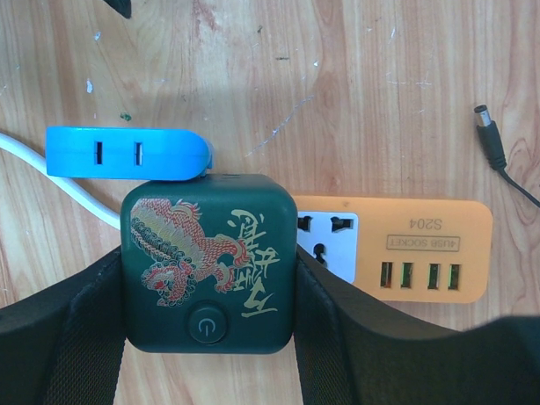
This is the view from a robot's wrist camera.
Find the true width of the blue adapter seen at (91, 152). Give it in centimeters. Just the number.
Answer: 1.6
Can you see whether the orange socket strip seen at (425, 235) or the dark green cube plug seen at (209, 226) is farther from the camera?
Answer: orange socket strip
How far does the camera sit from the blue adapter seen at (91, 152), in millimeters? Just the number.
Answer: 119
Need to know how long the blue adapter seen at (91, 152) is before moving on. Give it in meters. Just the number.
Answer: 0.053
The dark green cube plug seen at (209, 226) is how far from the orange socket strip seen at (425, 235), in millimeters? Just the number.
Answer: 115
